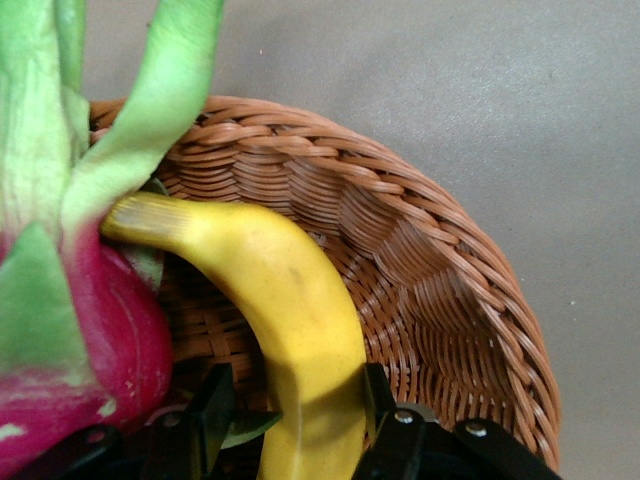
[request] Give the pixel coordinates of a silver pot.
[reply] no silver pot visible
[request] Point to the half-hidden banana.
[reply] (x=291, y=309)
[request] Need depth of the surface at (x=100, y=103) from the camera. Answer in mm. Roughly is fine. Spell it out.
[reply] one hundred seventeen millimetres
